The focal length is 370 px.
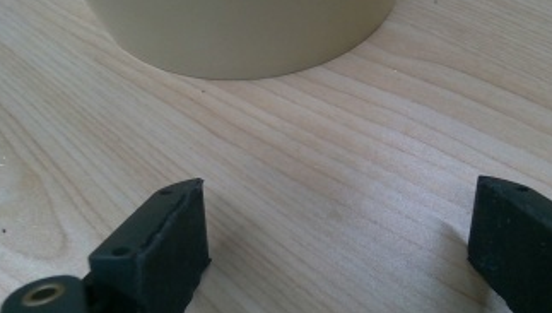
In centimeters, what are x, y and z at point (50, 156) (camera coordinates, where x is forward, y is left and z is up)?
(12.8, 7.3, 0.0)

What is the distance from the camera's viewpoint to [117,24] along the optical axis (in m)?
0.135

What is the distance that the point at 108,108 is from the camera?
0.450 ft

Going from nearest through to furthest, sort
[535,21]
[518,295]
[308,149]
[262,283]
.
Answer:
[518,295] → [262,283] → [308,149] → [535,21]

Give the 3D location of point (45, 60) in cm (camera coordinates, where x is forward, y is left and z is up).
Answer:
(15.2, 8.9, 3.7)

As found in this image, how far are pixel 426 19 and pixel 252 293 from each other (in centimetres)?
12.7

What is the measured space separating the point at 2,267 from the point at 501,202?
0.426ft

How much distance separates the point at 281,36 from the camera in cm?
12.5

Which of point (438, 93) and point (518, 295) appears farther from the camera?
point (438, 93)

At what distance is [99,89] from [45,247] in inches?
2.34

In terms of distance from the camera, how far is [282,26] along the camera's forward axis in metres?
0.121

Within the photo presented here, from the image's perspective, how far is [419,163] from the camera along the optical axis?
0.380 ft

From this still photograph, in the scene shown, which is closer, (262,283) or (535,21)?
(262,283)

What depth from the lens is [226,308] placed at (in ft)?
0.319

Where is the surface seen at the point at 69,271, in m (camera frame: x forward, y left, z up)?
(0.106, 0.057, -0.032)

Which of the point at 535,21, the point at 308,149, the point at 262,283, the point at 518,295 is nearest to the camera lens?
the point at 518,295

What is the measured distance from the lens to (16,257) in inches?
4.31

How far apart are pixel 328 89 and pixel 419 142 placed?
1.47 inches

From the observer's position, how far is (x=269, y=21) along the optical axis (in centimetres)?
11.9

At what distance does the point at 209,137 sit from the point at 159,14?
0.133 feet

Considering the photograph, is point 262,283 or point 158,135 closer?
point 262,283

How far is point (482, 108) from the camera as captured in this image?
0.126 metres

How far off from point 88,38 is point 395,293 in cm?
15.0
